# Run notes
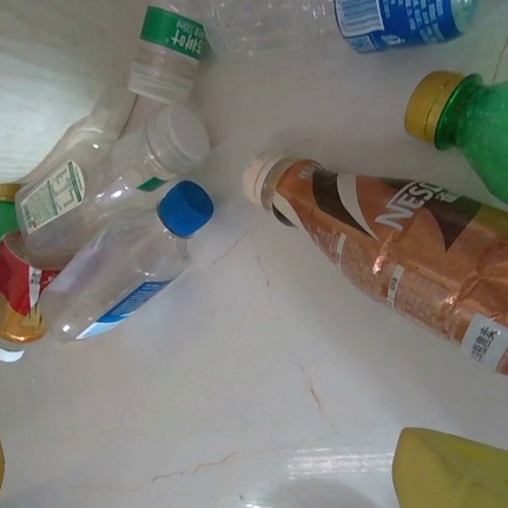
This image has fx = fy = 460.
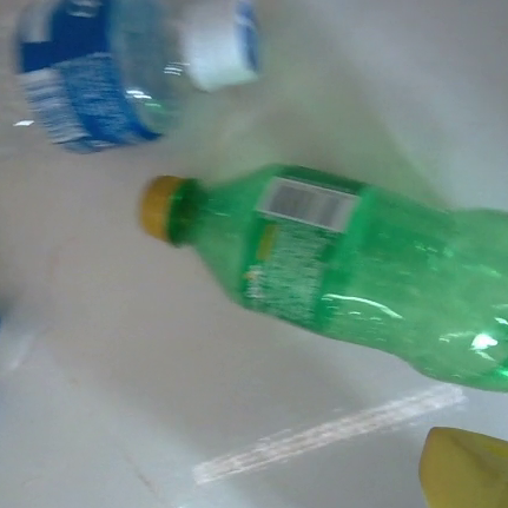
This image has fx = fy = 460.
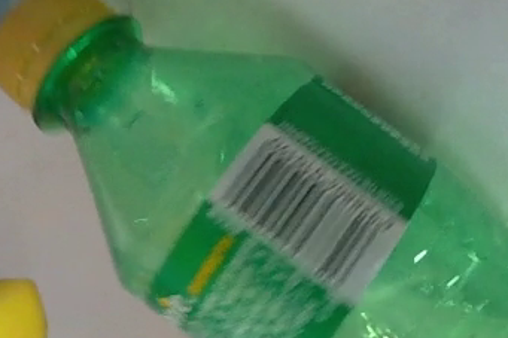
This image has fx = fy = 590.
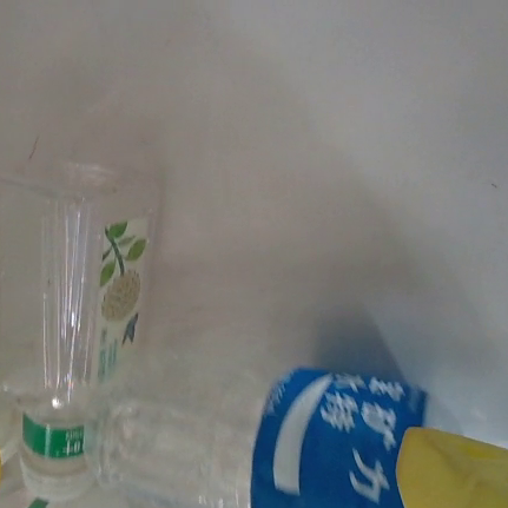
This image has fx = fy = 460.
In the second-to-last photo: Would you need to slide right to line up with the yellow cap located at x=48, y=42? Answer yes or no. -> No
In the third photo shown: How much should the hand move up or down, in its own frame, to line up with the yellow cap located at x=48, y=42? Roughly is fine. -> Go 3 centimetres up.
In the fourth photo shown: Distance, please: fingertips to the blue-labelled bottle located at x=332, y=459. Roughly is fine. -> 6 centimetres.
